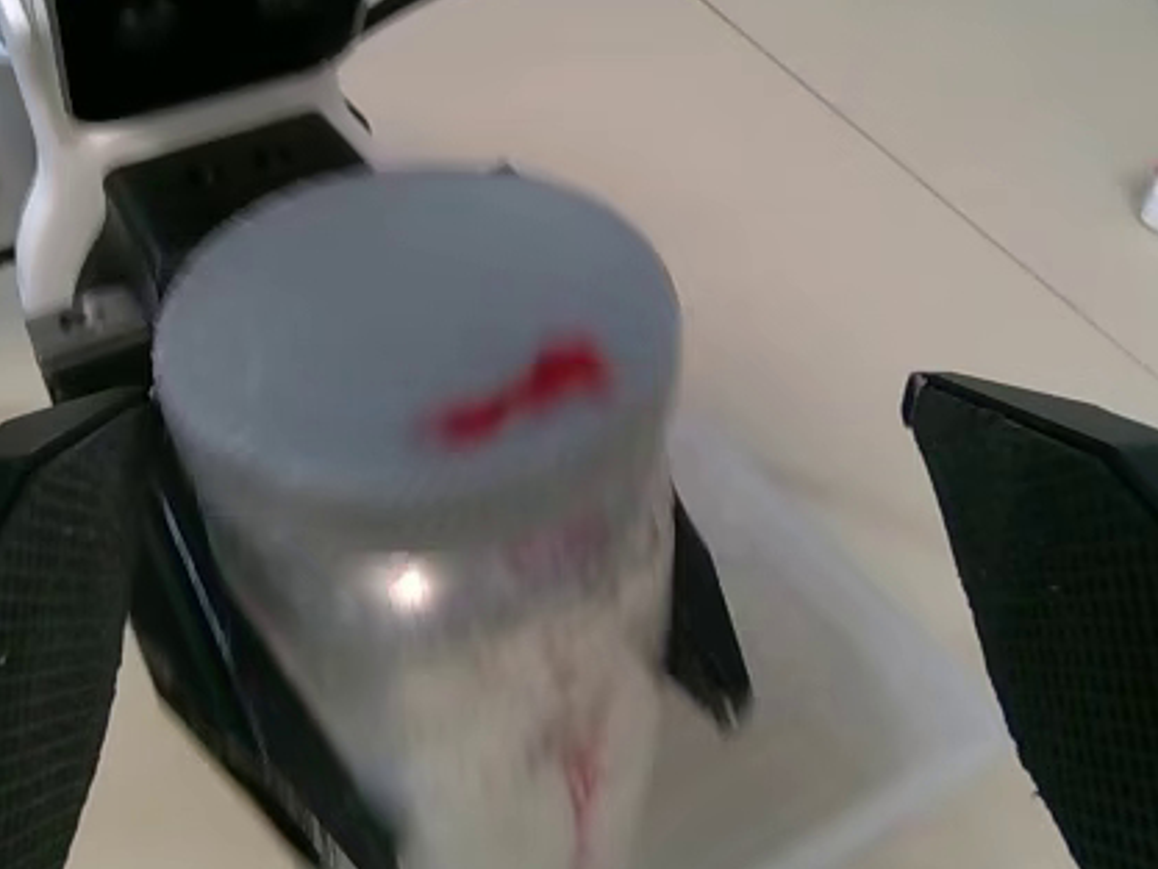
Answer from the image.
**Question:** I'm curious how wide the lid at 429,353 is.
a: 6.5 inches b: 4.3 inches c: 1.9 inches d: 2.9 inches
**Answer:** c

